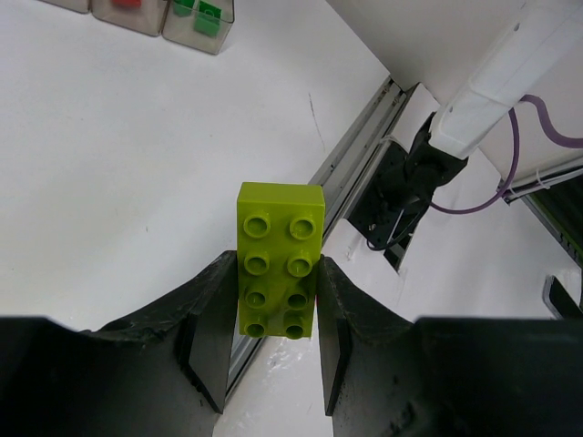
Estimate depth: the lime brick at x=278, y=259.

13 cm.

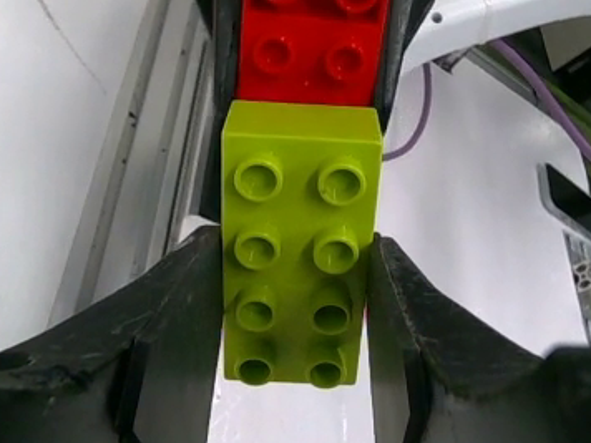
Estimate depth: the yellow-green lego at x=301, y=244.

13 cm.

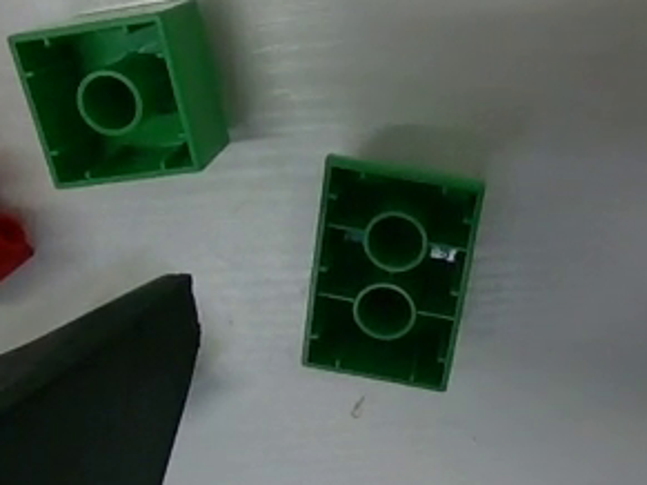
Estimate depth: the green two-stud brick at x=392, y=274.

18 cm.

